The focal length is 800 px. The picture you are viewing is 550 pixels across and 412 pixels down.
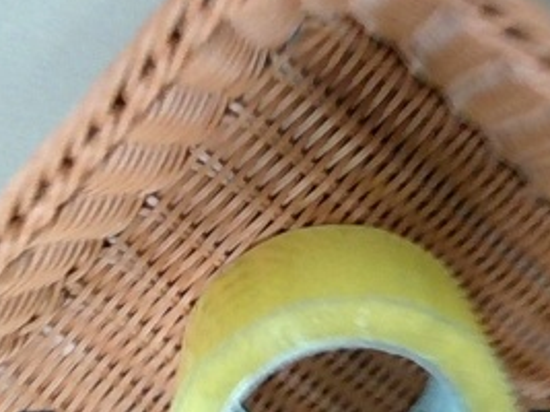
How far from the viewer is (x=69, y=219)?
0.786ft

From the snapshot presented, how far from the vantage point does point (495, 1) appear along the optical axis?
196mm

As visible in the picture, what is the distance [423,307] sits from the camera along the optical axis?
0.781 ft

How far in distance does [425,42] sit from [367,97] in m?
0.033

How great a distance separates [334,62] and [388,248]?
0.064 meters

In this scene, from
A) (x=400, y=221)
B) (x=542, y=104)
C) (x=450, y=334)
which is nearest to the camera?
(x=542, y=104)

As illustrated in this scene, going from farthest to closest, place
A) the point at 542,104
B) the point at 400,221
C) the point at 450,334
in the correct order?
the point at 400,221, the point at 450,334, the point at 542,104

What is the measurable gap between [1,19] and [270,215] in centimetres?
10.9

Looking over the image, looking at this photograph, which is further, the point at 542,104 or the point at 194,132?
the point at 194,132

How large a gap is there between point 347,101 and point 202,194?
5.8cm

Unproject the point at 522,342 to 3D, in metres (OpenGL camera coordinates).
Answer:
(0.094, -0.051, -0.301)

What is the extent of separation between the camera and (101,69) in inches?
10.46

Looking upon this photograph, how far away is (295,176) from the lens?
27.3 centimetres

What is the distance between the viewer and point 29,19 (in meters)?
0.259

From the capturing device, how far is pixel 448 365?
0.792 feet

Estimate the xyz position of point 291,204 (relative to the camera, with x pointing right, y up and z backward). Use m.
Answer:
(0.006, 0.001, -0.277)

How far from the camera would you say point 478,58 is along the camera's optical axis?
220 mm

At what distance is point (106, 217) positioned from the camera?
0.258m

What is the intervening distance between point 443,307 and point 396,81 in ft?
0.246

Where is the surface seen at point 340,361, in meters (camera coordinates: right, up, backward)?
(0.025, -0.057, -0.305)

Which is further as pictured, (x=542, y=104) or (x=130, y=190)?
(x=130, y=190)

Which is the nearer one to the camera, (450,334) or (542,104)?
(542,104)

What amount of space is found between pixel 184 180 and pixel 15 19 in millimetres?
75
